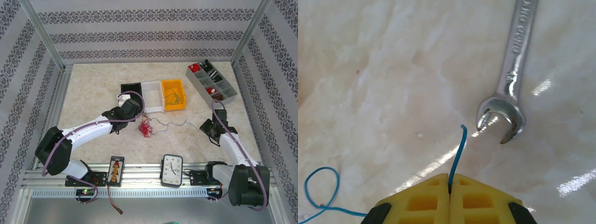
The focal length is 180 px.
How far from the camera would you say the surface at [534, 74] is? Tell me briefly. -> Maybe 11.3 centimetres.
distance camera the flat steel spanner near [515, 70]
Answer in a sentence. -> That's 11.4 centimetres.
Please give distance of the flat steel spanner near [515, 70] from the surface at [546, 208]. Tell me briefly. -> 8.8 centimetres or so.
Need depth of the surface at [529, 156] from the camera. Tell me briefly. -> Estimated at 11.5 centimetres.
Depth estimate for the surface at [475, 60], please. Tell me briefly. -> Roughly 12.4 centimetres.
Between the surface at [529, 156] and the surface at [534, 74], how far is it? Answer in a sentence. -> They're about 5.1 centimetres apart.
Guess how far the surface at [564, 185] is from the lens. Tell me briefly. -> 10.9 centimetres or so.
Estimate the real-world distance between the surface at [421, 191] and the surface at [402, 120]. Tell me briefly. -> Around 8.0 centimetres, point to point.
